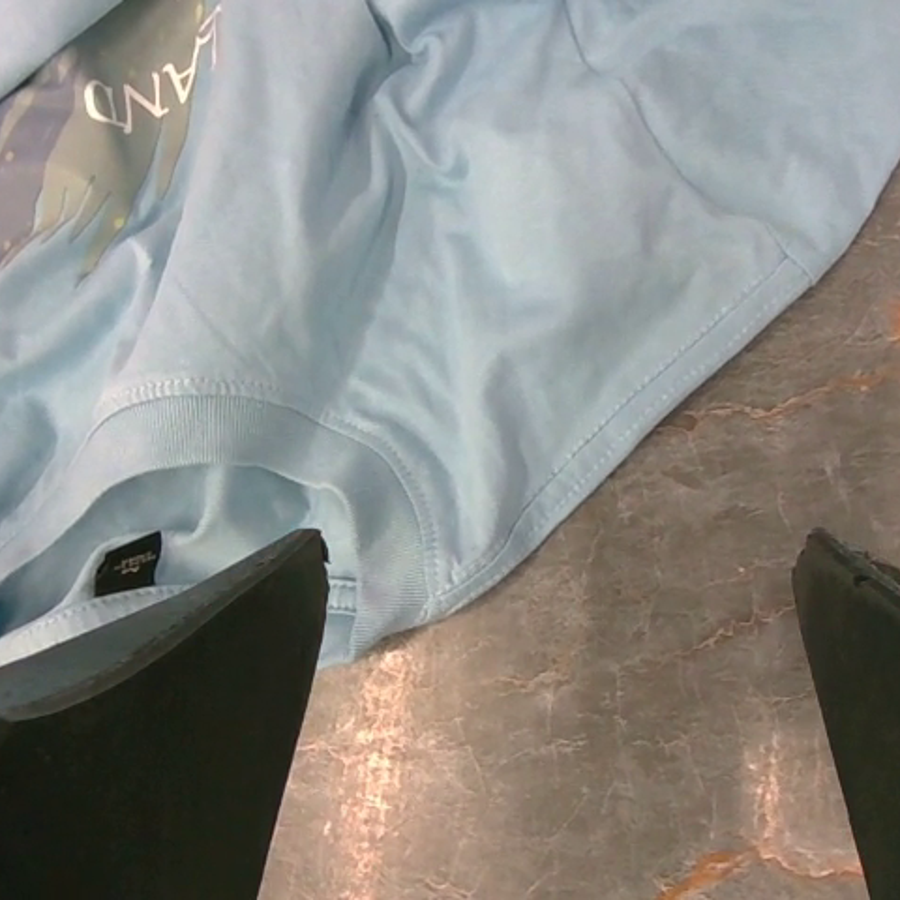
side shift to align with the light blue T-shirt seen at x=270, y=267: Left: 8.0 cm.
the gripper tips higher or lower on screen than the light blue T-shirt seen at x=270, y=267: Lower.
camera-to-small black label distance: 22.1 cm.
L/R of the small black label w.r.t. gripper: Left.
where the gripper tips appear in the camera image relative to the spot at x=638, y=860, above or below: Above.
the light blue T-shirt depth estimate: 22.3 cm.
